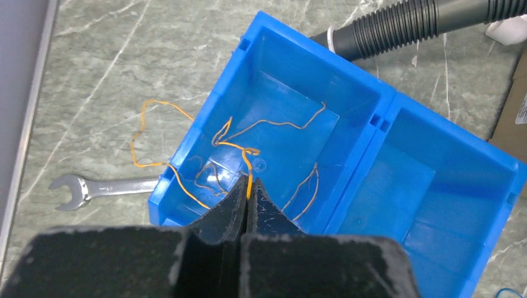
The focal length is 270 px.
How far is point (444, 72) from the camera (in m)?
0.38
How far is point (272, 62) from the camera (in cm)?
31.4
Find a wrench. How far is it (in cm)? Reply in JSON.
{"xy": [86, 189], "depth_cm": 34.7}
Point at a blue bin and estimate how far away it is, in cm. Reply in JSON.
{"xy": [419, 185], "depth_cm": 36.1}
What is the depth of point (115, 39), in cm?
36.7
